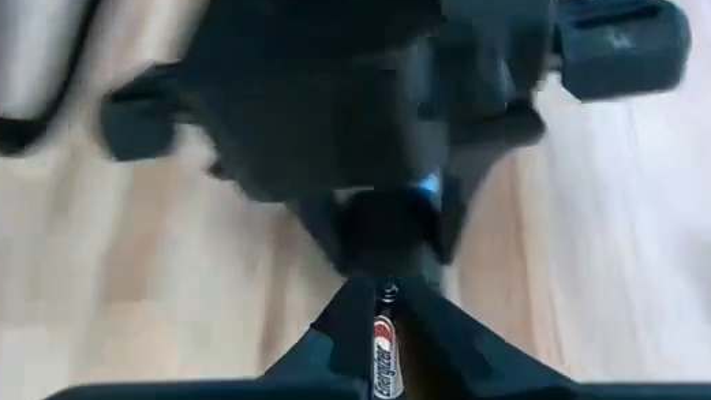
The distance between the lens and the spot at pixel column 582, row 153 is 20.9 centimeters.
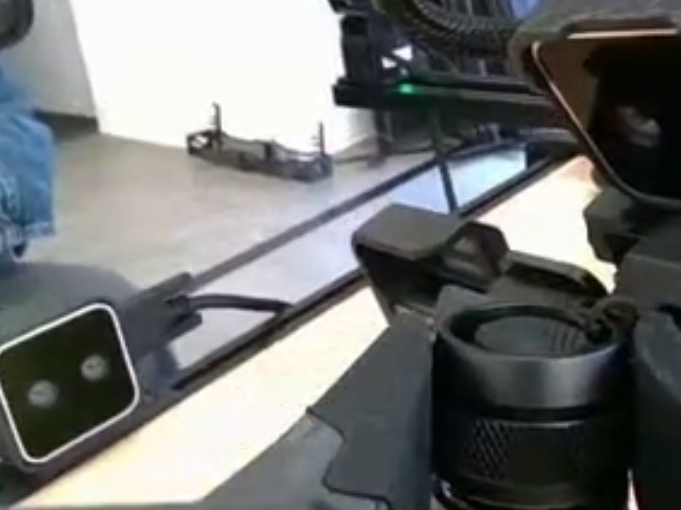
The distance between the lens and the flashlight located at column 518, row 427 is 9.0 centimeters.
